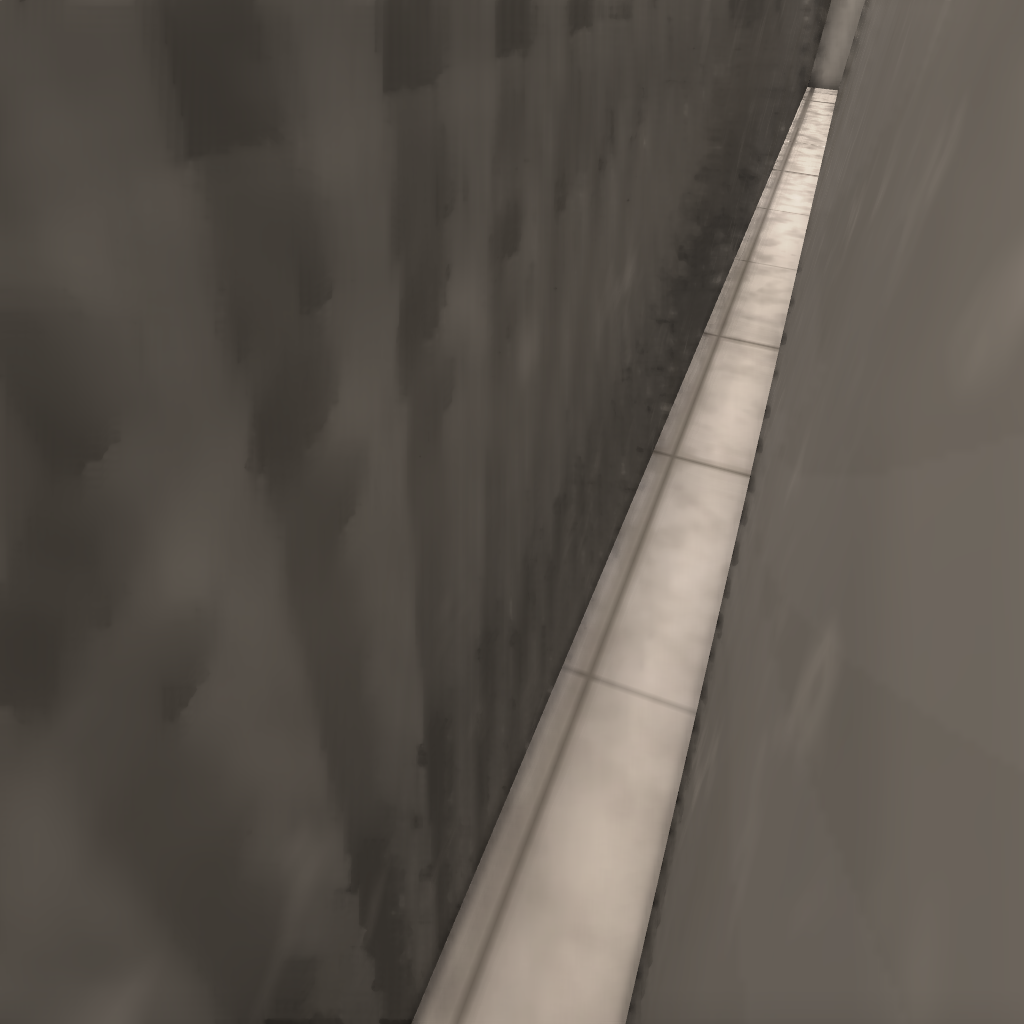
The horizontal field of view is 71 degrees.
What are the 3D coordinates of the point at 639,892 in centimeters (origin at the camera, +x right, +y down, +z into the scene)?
(7.3, 21.9, 40.8)

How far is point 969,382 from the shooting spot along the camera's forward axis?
0.370ft

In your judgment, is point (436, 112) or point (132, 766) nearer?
point (132, 766)

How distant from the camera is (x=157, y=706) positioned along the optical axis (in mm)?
104

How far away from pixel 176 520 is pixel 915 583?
11.0 cm

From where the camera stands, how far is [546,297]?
0.23m

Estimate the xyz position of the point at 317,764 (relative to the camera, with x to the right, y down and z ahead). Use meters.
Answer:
(-0.044, 0.058, 0.162)

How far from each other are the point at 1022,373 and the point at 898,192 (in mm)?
202

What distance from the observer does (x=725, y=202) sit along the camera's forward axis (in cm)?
73.5

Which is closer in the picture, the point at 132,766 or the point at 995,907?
the point at 995,907

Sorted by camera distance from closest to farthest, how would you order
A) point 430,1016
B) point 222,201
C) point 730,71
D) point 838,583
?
point 222,201 < point 838,583 < point 430,1016 < point 730,71

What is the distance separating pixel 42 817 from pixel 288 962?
4.63 inches

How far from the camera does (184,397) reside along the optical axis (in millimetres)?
92

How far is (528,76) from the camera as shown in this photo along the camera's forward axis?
16.7 centimetres

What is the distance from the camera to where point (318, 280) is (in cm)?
11.2

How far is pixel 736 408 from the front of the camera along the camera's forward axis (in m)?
0.81

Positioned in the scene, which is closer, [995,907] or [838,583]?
[995,907]

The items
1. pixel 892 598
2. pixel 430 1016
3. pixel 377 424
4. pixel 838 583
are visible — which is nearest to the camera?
pixel 892 598

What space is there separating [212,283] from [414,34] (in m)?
0.06

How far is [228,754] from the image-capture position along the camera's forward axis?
12.5cm

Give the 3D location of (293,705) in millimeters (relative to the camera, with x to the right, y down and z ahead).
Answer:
(-44, 39, 143)

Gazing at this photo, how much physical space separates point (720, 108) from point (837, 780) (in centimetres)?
51.0

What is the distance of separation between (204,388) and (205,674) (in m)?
0.05
